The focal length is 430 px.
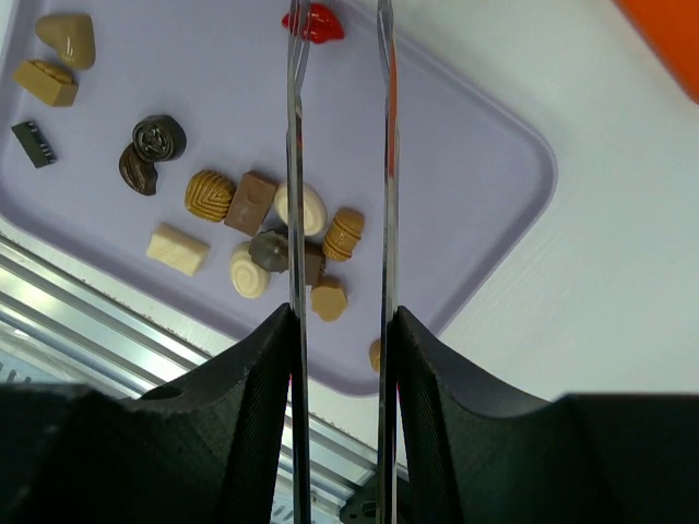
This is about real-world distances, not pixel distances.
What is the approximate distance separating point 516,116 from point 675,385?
0.250 m

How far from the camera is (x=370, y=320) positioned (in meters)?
0.305

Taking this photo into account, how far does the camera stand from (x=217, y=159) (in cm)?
26.2

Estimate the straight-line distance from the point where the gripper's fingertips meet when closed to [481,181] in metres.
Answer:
0.155

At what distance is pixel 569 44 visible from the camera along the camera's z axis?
0.232 meters

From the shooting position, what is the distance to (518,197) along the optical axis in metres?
0.266

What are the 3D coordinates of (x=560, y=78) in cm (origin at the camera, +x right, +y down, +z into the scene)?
(11.8, -10.4, 23.9)

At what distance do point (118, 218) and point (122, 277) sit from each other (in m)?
0.040

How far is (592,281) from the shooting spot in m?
0.290

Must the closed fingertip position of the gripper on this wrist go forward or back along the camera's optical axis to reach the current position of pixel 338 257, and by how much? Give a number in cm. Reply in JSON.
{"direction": "forward", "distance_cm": 12.2}

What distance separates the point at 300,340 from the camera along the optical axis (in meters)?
0.142

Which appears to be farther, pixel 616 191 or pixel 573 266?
pixel 573 266

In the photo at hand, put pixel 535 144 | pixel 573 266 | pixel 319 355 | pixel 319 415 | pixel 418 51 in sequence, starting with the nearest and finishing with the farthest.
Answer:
pixel 418 51, pixel 535 144, pixel 573 266, pixel 319 355, pixel 319 415

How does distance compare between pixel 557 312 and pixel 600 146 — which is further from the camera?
pixel 557 312

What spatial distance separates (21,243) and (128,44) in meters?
0.161

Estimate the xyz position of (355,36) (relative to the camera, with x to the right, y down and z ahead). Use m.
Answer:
(0.002, -0.123, 0.232)

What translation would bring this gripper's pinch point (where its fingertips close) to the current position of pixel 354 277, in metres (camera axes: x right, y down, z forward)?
(0.005, -0.007, 0.142)

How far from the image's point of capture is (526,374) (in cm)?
32.5

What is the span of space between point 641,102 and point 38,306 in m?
0.422

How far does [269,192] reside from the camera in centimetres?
25.5

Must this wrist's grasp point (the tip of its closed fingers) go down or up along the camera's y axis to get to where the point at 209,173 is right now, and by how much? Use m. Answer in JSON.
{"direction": "up", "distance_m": 0.072}

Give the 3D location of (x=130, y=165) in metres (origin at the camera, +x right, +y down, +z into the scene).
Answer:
(-0.132, -0.058, 0.254)

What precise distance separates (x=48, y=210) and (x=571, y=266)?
350 mm

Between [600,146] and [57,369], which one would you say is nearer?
[600,146]

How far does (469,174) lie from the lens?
0.856ft

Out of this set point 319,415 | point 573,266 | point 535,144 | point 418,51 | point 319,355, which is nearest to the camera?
point 418,51

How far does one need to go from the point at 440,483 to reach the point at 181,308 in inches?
10.49
